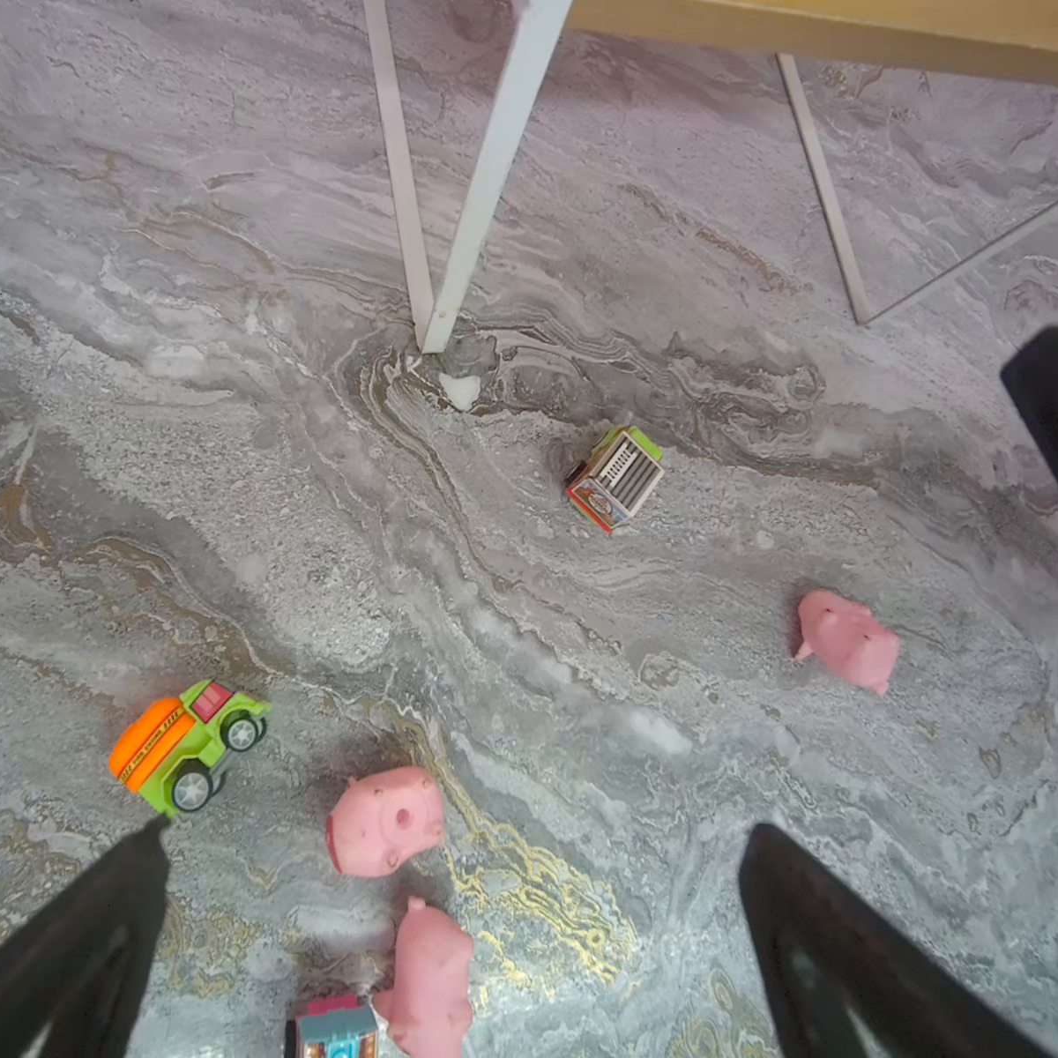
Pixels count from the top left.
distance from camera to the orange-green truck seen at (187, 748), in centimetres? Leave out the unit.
20.7

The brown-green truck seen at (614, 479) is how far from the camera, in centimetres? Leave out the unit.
26.1

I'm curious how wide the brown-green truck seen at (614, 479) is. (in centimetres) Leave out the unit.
4.3

